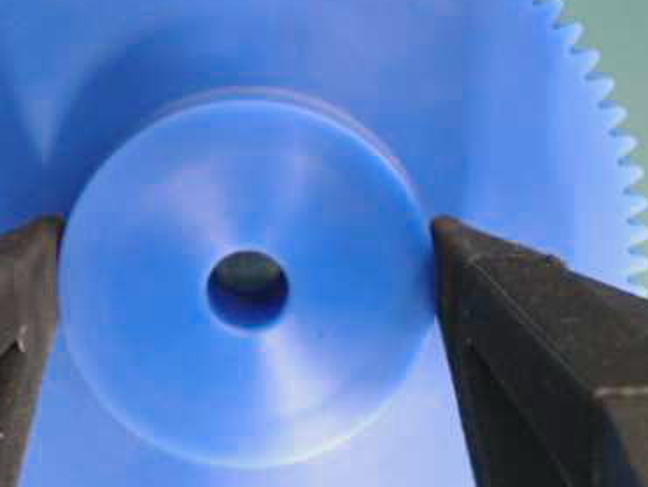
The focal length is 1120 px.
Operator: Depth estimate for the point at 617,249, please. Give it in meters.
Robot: 0.170 metres
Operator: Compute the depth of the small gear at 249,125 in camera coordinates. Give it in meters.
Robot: 0.150 metres
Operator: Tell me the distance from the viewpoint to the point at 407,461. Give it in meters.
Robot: 0.169 metres
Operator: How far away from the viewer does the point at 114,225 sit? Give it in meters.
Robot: 0.153 metres
